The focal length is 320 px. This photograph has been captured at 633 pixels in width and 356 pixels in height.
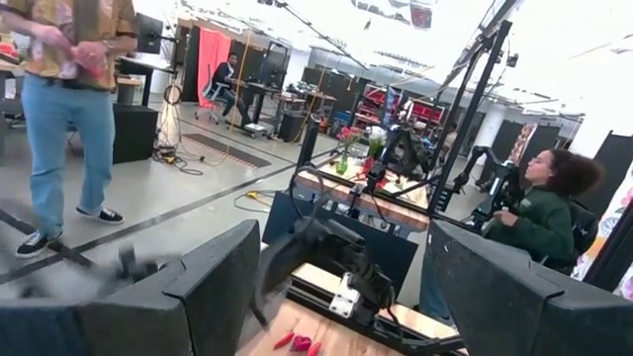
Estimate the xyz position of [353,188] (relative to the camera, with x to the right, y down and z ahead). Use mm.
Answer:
(203, 45, 1855)

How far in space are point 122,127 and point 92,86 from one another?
1.457 meters

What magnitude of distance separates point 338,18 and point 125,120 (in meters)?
3.578

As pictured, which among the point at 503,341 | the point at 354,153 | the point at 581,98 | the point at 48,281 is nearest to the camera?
the point at 503,341

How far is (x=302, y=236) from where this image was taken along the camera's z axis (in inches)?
16.60

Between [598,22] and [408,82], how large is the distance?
7.764ft

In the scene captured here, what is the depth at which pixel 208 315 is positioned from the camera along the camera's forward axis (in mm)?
67

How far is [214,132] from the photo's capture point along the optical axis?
18.434 feet

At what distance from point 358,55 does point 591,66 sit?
321.1 cm

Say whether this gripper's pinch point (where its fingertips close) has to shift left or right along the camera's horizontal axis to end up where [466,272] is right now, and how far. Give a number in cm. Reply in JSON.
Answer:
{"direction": "right", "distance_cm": 2.8}

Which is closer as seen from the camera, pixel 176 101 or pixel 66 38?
pixel 66 38

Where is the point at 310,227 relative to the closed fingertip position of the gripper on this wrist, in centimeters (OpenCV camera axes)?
(-2.1, 4.5, 32.7)

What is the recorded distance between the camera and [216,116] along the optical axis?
220.15 inches

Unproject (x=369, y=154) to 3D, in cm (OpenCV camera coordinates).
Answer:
(35.2, -17.8, 221.3)

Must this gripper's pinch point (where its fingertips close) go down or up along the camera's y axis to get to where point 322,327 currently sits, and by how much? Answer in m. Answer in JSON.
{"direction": "down", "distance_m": 0.318}

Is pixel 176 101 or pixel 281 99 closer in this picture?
pixel 176 101

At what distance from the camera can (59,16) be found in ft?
5.663

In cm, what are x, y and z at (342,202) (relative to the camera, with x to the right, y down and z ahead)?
(13.7, 12.2, 180.6)

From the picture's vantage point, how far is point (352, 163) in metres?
2.302

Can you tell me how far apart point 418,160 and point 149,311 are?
2343 millimetres

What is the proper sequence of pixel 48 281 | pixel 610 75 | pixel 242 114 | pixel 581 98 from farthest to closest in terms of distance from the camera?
1. pixel 242 114
2. pixel 581 98
3. pixel 610 75
4. pixel 48 281

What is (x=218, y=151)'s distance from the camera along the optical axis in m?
4.789

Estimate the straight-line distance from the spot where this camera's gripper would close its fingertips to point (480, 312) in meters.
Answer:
0.045

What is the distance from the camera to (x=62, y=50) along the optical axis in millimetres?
1773

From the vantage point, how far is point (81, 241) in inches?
82.64

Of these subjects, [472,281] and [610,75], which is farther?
[610,75]

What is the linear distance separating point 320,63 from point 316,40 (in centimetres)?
38.2
